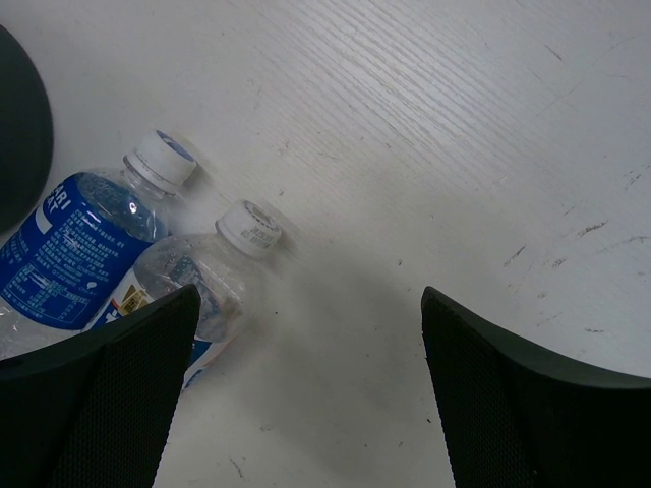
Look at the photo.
[INFO] the bottle near (218, 261) left/right from fingers: 6.1 cm to the left
[INFO] gripper tip distance to the cap near (249, 229): 6.3 cm
